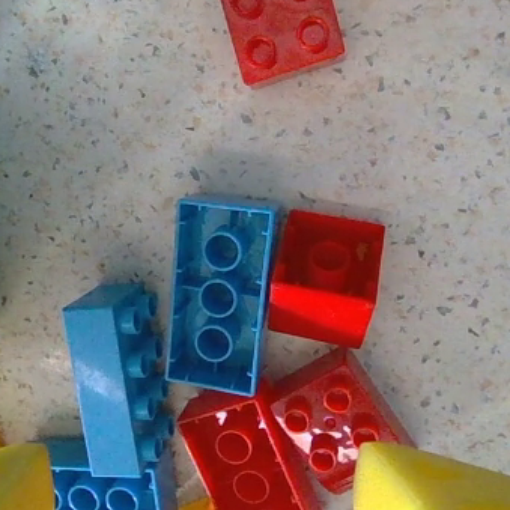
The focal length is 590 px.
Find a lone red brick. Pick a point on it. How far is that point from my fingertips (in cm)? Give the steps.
Where the fingertips would meet: pixel (202, 473), depth ≈ 9.3 cm
Lone red brick: pixel (282, 15), depth ≈ 17.6 cm
Forward = object depth - fingertip depth = 17.6 - 9.3 = 8.3 cm
Right of the fingertips ≈ 2.5 cm
Down from the fingertips ≈ -10.6 cm
Total distance = √(forward² + right² + down²) = √(8.3² + 2.5² + (-10.6)²) = 13.7 cm
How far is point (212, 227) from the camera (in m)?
0.195
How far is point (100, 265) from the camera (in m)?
0.228
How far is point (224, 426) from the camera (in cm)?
20.5
